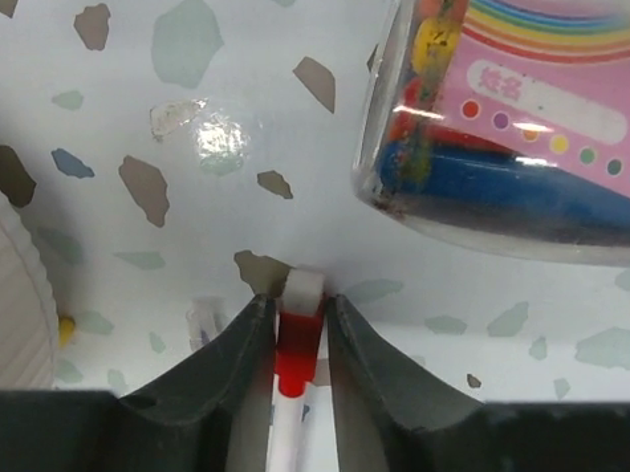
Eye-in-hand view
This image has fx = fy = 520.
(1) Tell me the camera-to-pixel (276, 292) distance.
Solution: about 15.1 cm
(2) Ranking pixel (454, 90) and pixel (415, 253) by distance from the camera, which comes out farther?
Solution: pixel (415, 253)
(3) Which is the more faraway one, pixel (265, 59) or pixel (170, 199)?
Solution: pixel (170, 199)
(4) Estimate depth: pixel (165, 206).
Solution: about 14.1 cm
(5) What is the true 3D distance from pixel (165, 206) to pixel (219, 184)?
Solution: about 1.7 cm
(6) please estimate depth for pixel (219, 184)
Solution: about 13.6 cm
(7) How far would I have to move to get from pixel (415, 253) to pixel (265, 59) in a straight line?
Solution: about 6.2 cm
